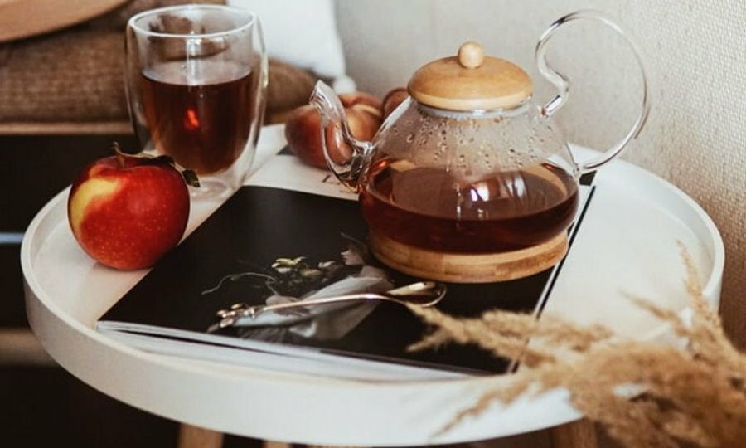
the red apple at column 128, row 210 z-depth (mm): 970
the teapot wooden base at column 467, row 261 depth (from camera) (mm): 951
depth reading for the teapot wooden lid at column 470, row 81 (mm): 931
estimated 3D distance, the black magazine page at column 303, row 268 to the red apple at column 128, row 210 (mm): 116
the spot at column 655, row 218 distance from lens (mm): 1057
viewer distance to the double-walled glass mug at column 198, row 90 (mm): 1090
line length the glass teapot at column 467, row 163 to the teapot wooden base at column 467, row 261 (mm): 61
